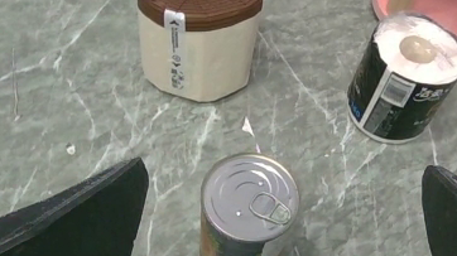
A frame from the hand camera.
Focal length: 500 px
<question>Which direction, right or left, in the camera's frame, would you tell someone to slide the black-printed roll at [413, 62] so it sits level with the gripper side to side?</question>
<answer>Left</answer>
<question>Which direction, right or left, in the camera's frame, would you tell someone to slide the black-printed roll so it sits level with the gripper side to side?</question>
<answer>Left</answer>
